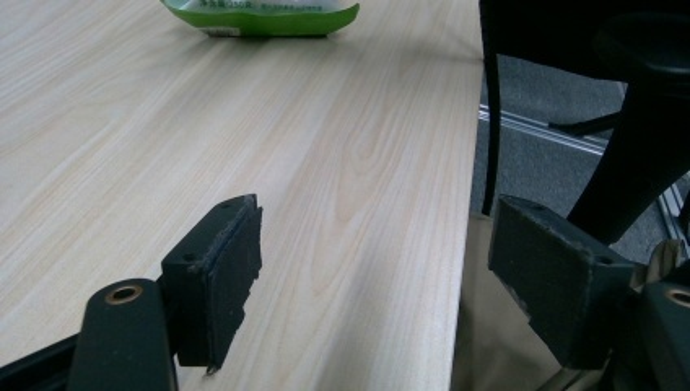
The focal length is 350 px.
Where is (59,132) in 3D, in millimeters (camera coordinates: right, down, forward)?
(-173, -38, 212)

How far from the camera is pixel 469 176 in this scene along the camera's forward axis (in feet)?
0.750

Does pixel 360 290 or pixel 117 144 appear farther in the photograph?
pixel 117 144

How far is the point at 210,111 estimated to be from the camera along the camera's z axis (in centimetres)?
23.8

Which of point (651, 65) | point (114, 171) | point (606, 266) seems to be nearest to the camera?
point (606, 266)

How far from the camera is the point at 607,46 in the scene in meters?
0.274

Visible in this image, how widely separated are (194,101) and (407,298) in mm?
190

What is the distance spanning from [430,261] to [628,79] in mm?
220

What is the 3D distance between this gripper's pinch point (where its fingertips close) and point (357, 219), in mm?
85

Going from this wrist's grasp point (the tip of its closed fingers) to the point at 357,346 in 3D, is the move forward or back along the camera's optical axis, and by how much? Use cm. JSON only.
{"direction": "forward", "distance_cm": 4.4}

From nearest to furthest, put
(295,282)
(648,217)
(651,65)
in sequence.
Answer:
(295,282)
(651,65)
(648,217)

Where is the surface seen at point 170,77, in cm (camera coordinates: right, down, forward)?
(-12.7, -8.6, 25.5)

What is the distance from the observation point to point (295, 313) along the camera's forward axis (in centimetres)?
16.3

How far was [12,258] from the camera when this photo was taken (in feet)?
0.536

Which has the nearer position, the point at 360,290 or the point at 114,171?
the point at 360,290

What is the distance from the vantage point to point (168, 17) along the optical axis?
302 mm

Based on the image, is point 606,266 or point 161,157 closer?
point 606,266

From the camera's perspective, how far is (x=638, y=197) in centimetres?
36.2

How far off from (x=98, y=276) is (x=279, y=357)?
9.3cm

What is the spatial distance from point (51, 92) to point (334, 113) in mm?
188

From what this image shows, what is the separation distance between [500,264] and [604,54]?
0.275 meters

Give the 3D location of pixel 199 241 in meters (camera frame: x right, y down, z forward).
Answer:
(-0.031, 0.010, 0.075)

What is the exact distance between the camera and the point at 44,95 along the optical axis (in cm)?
22.9

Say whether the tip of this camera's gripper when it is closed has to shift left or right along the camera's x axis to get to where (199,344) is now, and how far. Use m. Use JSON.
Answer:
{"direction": "left", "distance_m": 0.039}

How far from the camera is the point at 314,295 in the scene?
0.555 feet

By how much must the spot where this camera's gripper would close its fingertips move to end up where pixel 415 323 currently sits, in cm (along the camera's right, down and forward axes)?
(2.4, 5.3, 5.3)

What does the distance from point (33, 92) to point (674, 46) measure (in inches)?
17.61
